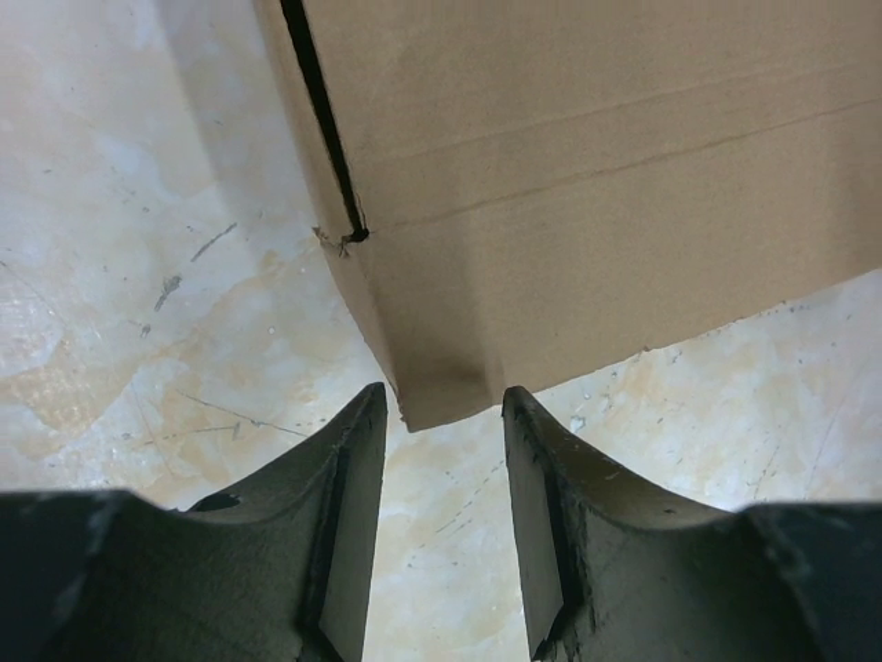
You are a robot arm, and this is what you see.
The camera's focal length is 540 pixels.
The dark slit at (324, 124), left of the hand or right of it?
Looks like left.
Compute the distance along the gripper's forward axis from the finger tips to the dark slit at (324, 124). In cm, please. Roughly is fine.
Something like 4 cm.
